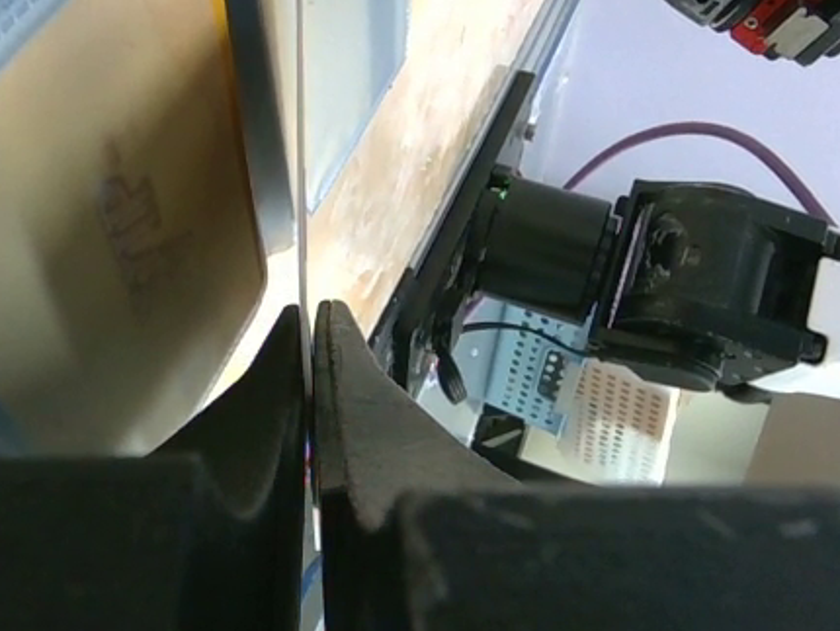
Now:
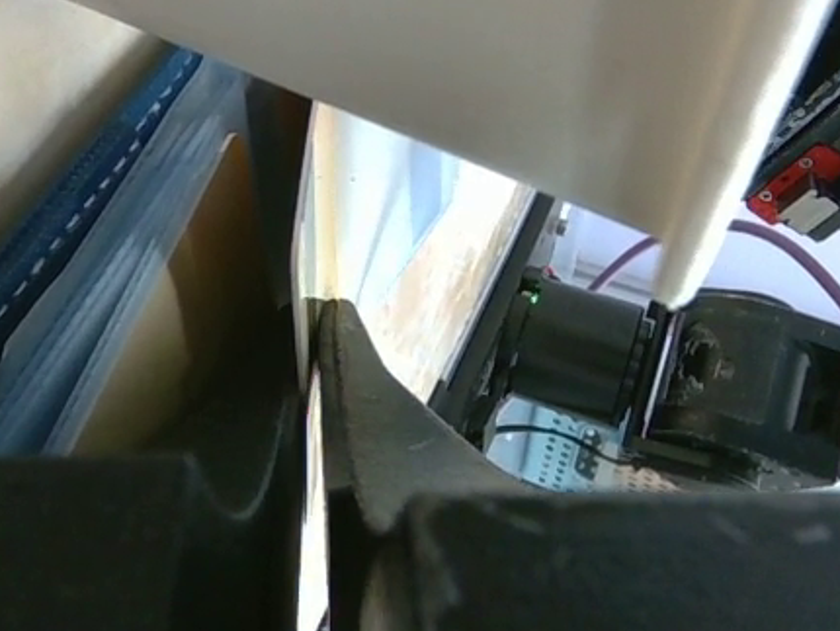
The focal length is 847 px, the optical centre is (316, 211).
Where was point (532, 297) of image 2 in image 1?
[500, 193]
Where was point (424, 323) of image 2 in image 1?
[394, 195]
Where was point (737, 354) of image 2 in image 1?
[704, 241]
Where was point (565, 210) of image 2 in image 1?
[534, 115]
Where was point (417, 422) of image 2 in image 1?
on the gripper
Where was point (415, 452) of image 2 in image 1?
on the gripper
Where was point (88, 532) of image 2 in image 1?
on the gripper
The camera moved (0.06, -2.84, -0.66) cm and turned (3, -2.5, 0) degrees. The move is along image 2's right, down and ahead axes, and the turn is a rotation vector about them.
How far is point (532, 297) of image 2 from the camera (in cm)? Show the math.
Same point in image 1: (500, 193)
Lens distortion: small
Without the rotation = (500, 193) rotated by (-3, 2.5, 0) degrees = (539, 237)
Disparity in y = 237 − 297 = -60 px
Pixels from centre = 237 − 211 = 26 px
Depth = (focal length × move down − pixels from centre × move ahead) ÷ disparity = (847 × (-2.84) − 26 × (-0.66)) ÷ (-60) = (-2405.48 − (-17.16)) ÷ (-60) = -2388.32 ÷ (-60) = 39.8 cm
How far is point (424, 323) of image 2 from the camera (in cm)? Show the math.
Same point in image 1: (394, 195)
Lens distortion: small
Without the rotation = (394, 195) rotated by (-3, 2.5, 0) degrees = (431, 239)
Disparity in y = 239 − 323 = -84 px
Pixels from centre = 239 − 211 = 28 px
Depth = (focal length × move down − pixels from centre × move ahead) ÷ disparity = (847 × (-2.84) − 28 × (-0.66)) ÷ (-84) = (-2405.48 − (-18.48)) ÷ (-84) = -2387 ÷ (-84) = 28.4 cm
